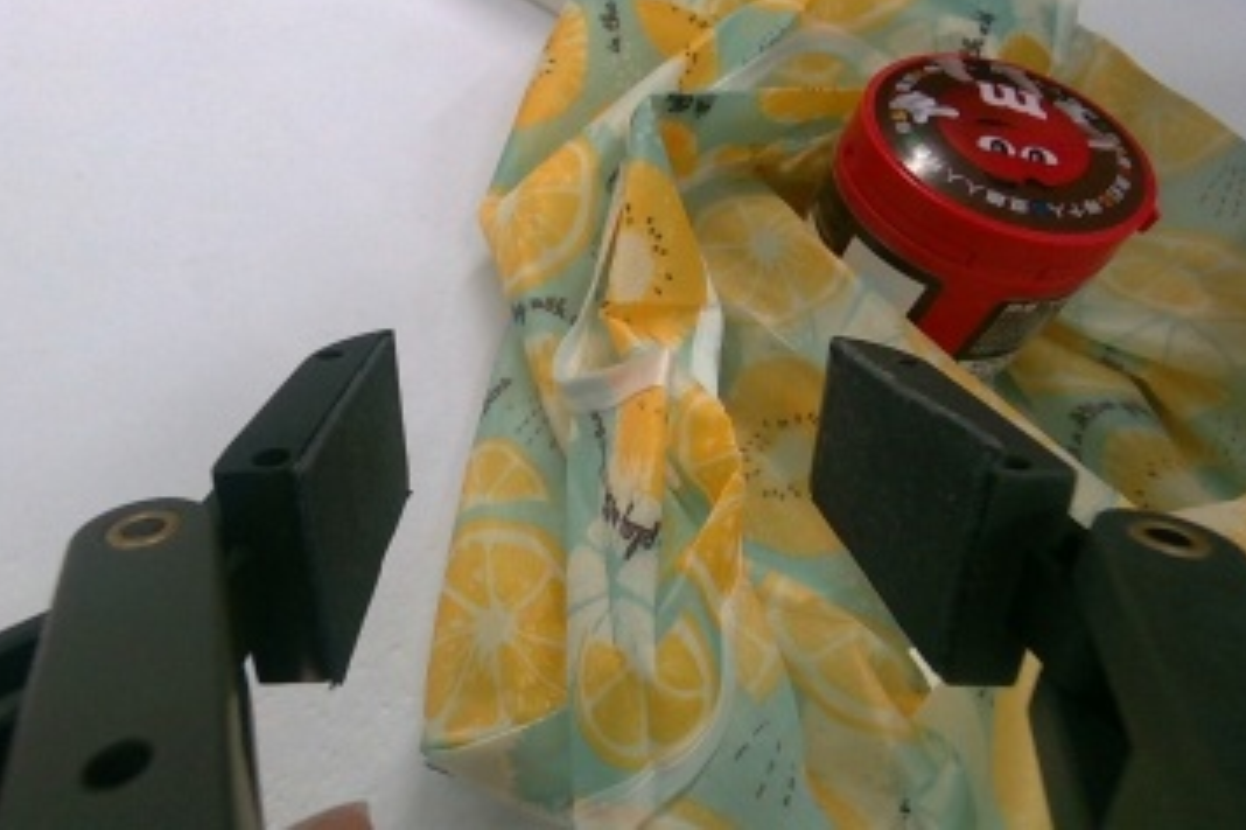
From the lens, the tub at <988, 183> is about 0.153 m away.
The physical width of the tub at <988, 183> comes out to 0.064 m.
